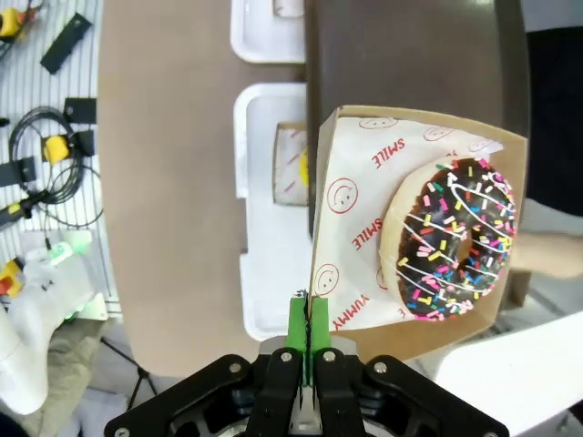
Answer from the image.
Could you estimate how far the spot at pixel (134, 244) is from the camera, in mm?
Around 562 millimetres.
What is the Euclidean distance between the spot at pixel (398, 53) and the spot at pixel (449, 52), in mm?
Around 68 millimetres.
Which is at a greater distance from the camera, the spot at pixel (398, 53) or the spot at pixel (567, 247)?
The spot at pixel (567, 247).
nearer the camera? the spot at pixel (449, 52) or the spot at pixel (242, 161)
The spot at pixel (449, 52).
